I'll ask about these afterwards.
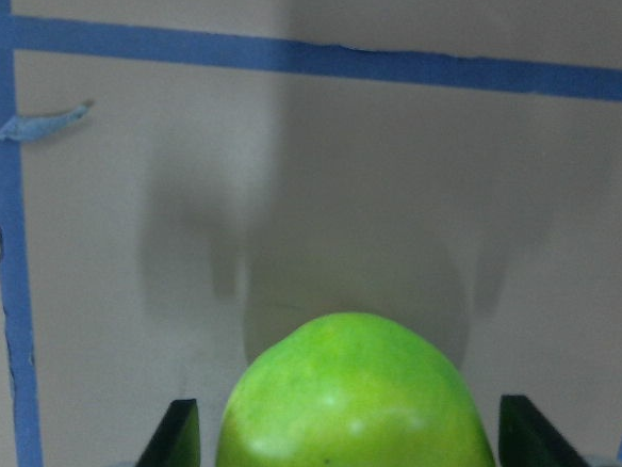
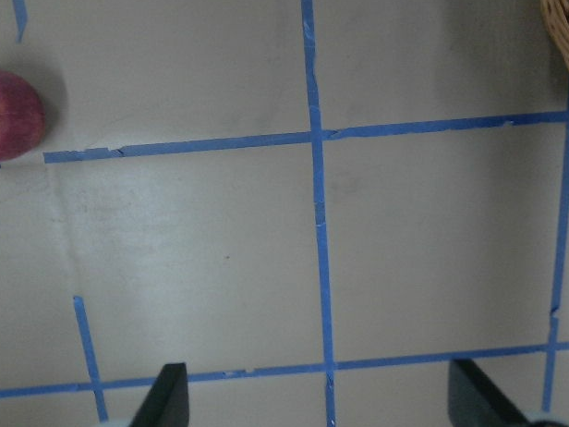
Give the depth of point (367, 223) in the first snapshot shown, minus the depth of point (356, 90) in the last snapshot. -192 millimeters.
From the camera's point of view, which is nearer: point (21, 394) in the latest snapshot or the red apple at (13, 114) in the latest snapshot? The red apple at (13, 114) in the latest snapshot.
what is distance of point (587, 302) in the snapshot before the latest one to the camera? Roughly 182 millimeters.
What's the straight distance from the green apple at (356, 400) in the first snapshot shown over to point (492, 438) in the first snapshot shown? Roughly 87 millimeters.
